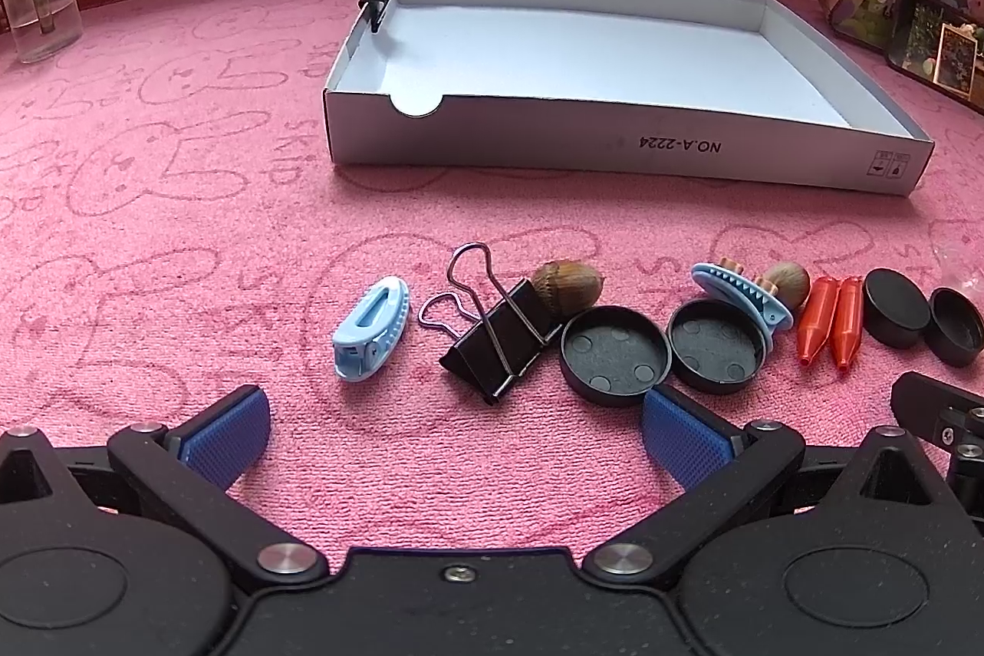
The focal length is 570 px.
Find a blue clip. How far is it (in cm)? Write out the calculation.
Pixel: (366, 337)
Edge pixels: (351, 312), (393, 346)
Size in the image = √((393 − 351)² + (346 − 312)²) = 54 px
Physical size ≈ 1.6 cm
Distance = focal length × physical size ÷ size in the image = 570 × 1.6 ÷ 54 = 16.9 cm
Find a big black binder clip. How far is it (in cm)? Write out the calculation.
Pixel: (507, 337)
Edge pixels: (443, 367), (513, 284)
Size in the image = √((513 − 443)² + (367 − 284)²) = 109 px
Physical size ≈ 3.2 cm
Distance = focal length × physical size ÷ size in the image = 570 × 3.2 ÷ 109 = 16.7 cm
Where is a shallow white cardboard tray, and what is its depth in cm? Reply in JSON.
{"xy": [490, 63], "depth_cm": 31.6}
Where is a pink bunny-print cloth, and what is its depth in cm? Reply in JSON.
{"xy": [170, 243], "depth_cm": 20.6}
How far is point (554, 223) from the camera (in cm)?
21.4
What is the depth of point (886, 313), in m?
0.166
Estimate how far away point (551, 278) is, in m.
0.173
